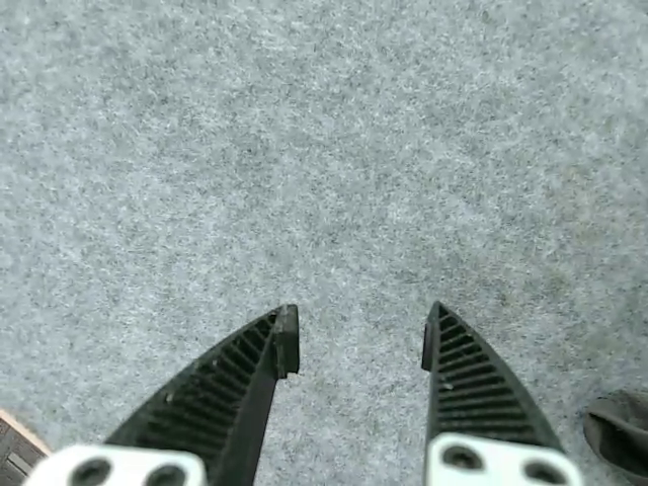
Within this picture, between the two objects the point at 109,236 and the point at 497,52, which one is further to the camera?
the point at 109,236

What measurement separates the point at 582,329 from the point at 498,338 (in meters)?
0.031

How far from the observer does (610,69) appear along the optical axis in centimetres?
16.8

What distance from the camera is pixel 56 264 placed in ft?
0.693

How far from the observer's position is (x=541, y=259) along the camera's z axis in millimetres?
177

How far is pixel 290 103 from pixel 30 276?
0.469ft

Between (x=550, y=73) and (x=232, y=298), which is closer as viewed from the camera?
(x=550, y=73)

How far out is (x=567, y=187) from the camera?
0.569ft

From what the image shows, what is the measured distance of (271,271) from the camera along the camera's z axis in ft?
0.641

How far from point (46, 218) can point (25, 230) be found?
1.2cm

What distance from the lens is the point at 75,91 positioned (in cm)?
20.4

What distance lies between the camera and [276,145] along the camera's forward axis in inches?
7.50

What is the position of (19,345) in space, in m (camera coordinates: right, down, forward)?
(-0.138, 0.050, 0.217)

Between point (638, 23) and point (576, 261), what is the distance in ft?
0.291

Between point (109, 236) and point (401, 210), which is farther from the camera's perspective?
point (109, 236)

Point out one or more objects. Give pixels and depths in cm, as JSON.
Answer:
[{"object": "olive shirt", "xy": [620, 430], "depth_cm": 17.4}]

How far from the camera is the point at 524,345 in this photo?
0.180 meters

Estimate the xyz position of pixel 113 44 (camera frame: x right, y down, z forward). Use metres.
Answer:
(-0.086, -0.084, 0.199)
